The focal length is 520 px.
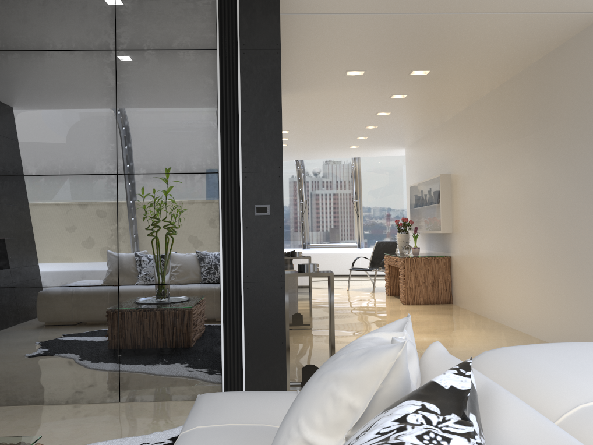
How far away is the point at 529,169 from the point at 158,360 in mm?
4280

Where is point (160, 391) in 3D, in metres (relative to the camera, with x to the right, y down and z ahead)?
(-0.95, 1.18, 3.59)

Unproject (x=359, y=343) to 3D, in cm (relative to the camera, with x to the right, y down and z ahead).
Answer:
(15, 29, 123)

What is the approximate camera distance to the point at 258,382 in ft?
11.9

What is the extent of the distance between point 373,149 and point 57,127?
26.9 feet

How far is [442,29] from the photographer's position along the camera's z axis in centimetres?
449

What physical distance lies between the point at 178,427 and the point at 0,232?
72.4 inches

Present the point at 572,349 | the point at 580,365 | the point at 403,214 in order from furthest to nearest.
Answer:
the point at 403,214 → the point at 572,349 → the point at 580,365

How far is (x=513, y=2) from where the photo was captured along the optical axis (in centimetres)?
398

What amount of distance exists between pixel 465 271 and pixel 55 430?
5925mm

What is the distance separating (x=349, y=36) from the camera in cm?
461

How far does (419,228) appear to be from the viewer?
930 cm

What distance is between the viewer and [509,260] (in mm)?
6091

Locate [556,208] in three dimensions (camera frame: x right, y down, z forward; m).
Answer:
(2.54, -0.13, 5.04)

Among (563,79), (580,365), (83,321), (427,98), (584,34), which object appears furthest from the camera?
(427,98)

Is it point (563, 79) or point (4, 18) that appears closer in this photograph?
point (4, 18)

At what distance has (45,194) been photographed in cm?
359

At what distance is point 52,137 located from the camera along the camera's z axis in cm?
360

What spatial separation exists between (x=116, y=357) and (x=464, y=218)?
5495mm

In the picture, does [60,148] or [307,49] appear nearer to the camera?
[60,148]

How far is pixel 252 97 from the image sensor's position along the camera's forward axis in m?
3.66

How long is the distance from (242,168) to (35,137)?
1.46 meters
